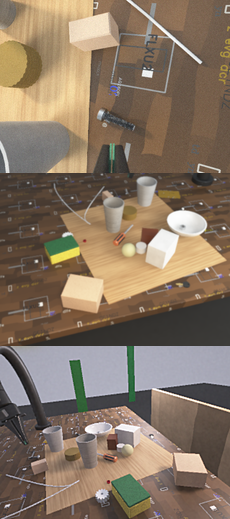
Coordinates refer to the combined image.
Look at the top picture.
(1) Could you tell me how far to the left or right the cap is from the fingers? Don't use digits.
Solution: left twelve centimetres
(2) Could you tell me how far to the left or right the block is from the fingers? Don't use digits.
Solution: left two centimetres
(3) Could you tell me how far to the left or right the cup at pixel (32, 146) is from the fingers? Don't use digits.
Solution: left seven centimetres
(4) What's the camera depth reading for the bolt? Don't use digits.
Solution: seventeen centimetres
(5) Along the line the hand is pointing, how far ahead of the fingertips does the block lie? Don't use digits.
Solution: eight centimetres
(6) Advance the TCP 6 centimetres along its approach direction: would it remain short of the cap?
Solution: yep
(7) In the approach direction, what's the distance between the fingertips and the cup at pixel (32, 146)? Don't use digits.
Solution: one centimetre
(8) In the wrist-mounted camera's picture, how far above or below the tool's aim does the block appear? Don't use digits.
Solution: up eight centimetres
